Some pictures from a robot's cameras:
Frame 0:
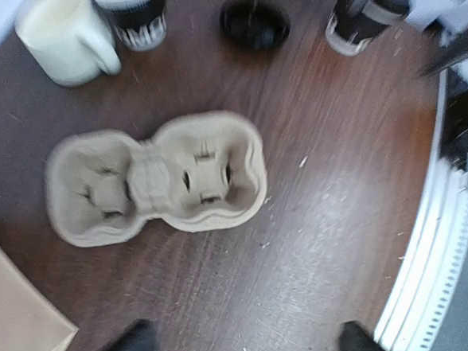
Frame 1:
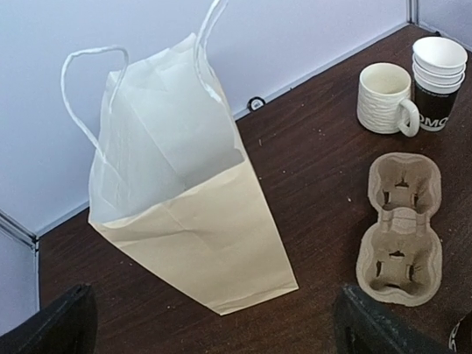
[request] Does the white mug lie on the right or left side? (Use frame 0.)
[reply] Left
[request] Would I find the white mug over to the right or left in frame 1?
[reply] Right
